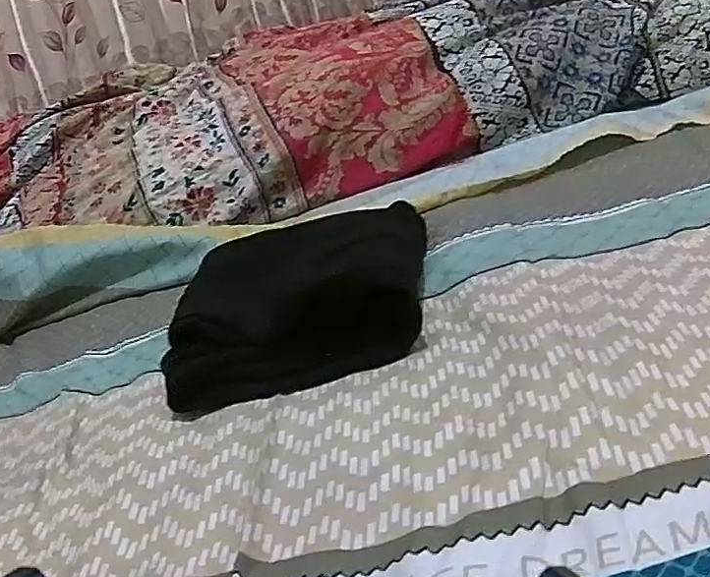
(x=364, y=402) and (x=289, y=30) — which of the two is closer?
(x=364, y=402)

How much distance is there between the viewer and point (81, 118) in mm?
1049

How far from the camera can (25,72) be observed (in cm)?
132.1

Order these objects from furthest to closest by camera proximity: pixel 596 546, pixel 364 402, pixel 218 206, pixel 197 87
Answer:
pixel 197 87, pixel 218 206, pixel 364 402, pixel 596 546

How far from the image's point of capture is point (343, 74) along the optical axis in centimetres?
83.6

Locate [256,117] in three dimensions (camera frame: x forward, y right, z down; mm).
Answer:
(828, -110, -199)

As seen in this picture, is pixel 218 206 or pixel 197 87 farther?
pixel 197 87

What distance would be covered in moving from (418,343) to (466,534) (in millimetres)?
209

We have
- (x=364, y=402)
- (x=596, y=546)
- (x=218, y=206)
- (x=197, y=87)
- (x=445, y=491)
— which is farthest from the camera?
(x=197, y=87)

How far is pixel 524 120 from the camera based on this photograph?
0.845m

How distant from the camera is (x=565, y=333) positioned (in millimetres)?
457

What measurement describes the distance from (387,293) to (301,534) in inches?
7.57

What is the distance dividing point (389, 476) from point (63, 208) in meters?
0.615

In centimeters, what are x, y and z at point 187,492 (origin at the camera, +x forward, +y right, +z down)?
(44.6, -10.6, 12.9)

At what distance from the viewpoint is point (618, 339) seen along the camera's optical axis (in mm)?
438

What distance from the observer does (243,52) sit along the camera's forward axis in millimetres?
1080

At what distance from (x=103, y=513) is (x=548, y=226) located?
0.430 meters

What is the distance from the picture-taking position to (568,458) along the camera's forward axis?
35.3 centimetres

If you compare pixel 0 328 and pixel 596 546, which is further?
pixel 0 328

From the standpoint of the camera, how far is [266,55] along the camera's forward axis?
101.0cm

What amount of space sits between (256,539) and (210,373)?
0.570 ft

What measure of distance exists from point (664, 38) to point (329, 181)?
1.517 ft

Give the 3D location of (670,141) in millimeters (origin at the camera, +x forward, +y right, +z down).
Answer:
(725, 335, -165)
